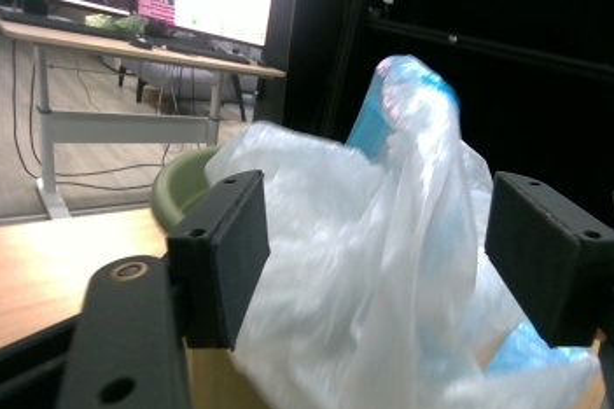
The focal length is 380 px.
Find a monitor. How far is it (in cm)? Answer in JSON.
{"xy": [226, 20], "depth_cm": 181.4}
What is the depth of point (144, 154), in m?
2.383
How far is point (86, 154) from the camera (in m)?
2.195
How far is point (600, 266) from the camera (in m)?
0.080
